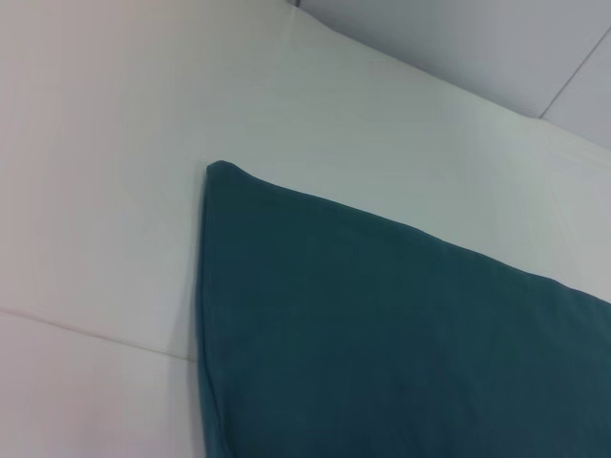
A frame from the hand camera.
What's the camera depth reading for the table at 95,191? [m] Format: JSON
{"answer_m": 0.361}

From the camera, how far is the spot at 60,385? [m] Format: JSON
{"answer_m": 0.263}

what depth is the shirt at 382,323 at
[m] Format: JSON
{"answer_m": 0.384}

